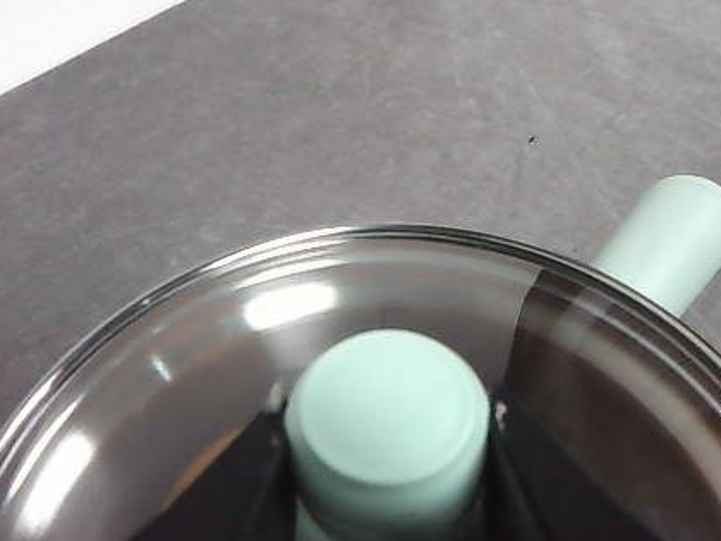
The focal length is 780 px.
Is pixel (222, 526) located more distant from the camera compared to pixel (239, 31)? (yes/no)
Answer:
no
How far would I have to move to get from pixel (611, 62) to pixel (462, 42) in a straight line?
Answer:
3.9 inches
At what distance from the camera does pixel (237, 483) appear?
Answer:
3.7 inches
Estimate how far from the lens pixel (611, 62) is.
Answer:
19.7 inches
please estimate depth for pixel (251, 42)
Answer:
20.8 inches
